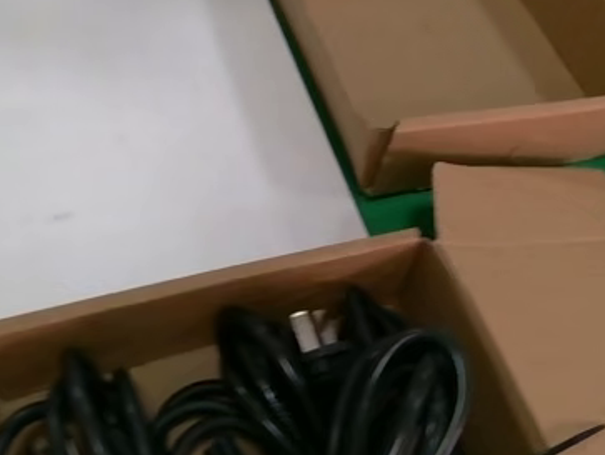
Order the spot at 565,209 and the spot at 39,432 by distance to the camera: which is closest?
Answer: Looking at the spot at 565,209 and the spot at 39,432, the camera sits closer to the spot at 39,432.
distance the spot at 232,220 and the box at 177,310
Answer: The estimated distance from the box at 177,310 to the spot at 232,220 is 3.4 in.
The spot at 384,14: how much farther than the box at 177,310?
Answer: In this image, the spot at 384,14 is behind the box at 177,310 by roughly 7.3 in.
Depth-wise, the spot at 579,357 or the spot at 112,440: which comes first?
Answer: Measured from the camera, the closer of the spot at 579,357 and the spot at 112,440 is the spot at 112,440.
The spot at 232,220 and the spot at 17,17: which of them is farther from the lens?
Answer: When the spot at 232,220 and the spot at 17,17 are compared by camera distance, the farther is the spot at 17,17.
